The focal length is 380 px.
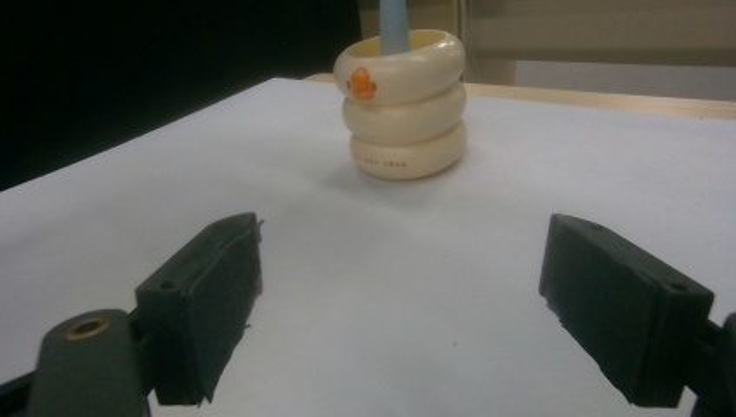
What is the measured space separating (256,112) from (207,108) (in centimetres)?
10.3

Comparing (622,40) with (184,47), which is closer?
(184,47)

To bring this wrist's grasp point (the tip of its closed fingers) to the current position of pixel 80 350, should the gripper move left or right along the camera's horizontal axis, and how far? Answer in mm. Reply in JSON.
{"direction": "left", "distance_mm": 51}

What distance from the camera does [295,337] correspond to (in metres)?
0.204

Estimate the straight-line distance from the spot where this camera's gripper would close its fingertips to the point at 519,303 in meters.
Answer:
0.120

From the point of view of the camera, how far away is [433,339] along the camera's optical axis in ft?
0.623

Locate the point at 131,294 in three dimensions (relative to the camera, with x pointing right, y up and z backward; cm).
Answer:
(-16.0, -5.8, -25.4)

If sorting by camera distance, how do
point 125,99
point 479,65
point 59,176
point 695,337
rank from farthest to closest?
point 479,65 > point 125,99 > point 59,176 > point 695,337

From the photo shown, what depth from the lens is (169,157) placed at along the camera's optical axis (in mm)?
437

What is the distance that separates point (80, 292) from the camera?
26.4cm

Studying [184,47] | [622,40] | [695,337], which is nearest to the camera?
[695,337]

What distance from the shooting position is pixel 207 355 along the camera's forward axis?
70 millimetres

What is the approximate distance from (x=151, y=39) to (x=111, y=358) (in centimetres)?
71.5

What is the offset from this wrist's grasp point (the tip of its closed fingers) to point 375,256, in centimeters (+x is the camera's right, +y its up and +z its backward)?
(-0.3, -2.5, -13.4)

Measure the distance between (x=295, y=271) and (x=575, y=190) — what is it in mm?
204

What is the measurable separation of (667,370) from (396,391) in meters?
0.124

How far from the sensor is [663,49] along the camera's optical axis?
128.3cm

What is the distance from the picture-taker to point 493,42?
1.604 meters

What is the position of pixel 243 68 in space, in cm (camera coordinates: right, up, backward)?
(-25.6, 29.0, -78.0)

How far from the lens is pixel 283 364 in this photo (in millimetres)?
192

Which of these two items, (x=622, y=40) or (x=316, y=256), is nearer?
(x=316, y=256)

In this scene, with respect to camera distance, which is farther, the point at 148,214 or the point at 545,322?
the point at 148,214

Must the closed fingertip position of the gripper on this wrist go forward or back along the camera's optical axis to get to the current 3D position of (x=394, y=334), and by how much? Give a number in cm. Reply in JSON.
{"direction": "forward", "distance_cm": 8.4}

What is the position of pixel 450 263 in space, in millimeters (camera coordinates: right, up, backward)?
(51, -34, -231)

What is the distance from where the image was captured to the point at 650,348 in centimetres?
6.6

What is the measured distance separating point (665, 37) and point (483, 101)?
4.262 ft

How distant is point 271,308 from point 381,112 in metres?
0.159
